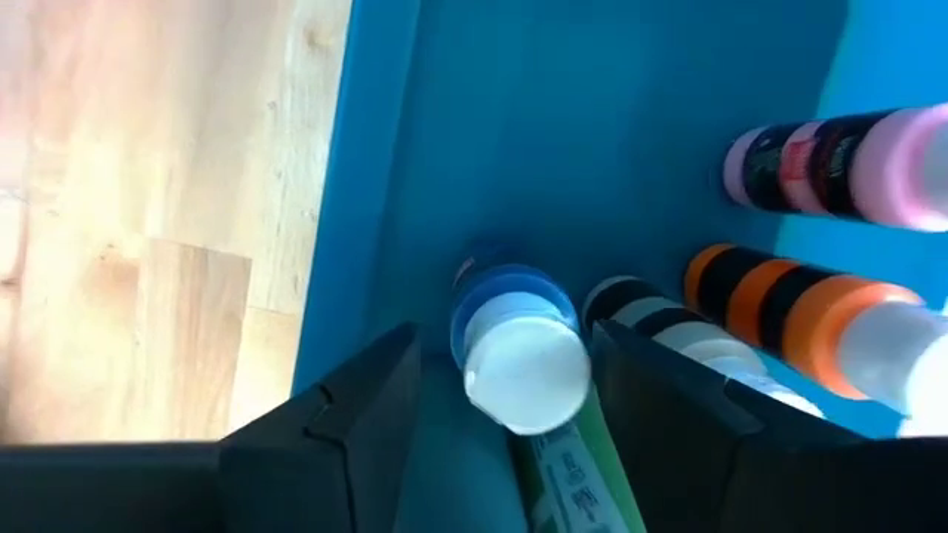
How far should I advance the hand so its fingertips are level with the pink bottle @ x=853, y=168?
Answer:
3.9 centimetres
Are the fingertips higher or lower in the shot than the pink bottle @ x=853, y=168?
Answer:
lower
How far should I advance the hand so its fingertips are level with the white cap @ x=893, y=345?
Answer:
0.6 centimetres
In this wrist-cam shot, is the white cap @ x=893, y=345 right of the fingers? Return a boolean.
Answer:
true
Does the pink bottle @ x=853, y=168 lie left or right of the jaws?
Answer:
right
